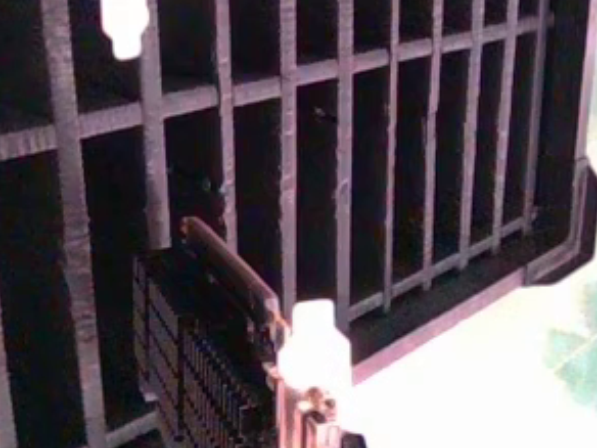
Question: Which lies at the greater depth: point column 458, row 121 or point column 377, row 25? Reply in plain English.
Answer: My answer is point column 458, row 121.

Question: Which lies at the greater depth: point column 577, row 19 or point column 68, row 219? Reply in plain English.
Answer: My answer is point column 577, row 19.

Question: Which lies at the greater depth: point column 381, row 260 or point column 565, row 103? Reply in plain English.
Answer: My answer is point column 565, row 103.

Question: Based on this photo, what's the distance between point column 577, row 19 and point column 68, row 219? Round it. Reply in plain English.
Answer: That's roughly 37 cm.

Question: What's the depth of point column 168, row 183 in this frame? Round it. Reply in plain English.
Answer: Point column 168, row 183 sits about 36 cm away.

